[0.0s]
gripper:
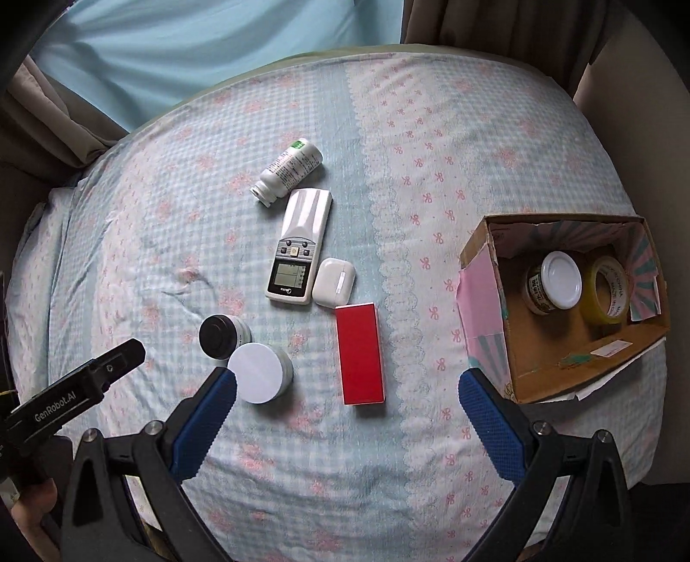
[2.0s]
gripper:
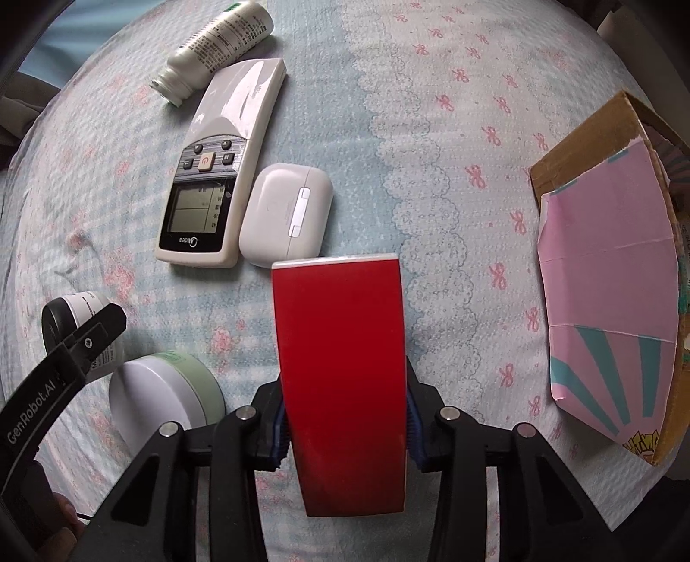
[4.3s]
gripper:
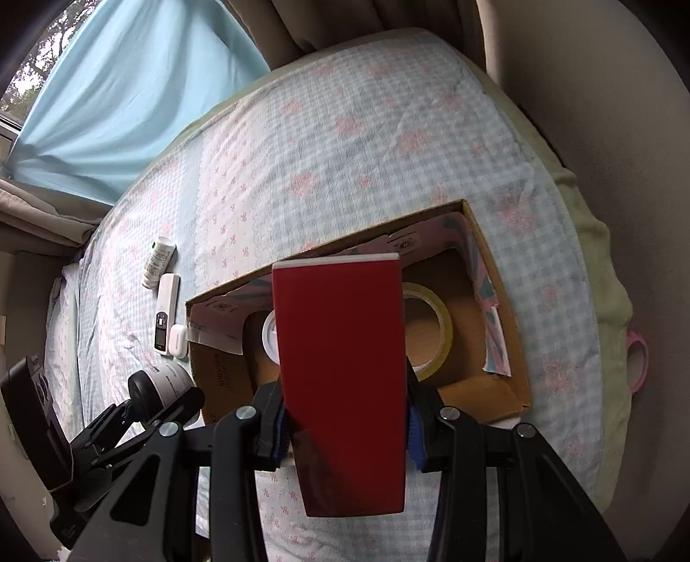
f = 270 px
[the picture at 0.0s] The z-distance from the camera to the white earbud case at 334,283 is 12.1 inches.
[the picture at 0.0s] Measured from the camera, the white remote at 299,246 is 12.7 inches away.
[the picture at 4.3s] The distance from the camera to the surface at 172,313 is 16.5 inches.
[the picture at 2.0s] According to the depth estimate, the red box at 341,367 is 3.2 inches from the camera.
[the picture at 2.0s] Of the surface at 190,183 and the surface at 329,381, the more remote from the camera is the surface at 190,183.
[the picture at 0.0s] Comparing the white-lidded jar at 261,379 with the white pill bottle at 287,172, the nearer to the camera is the white-lidded jar.
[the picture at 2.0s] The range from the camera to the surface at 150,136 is 5.7 inches.
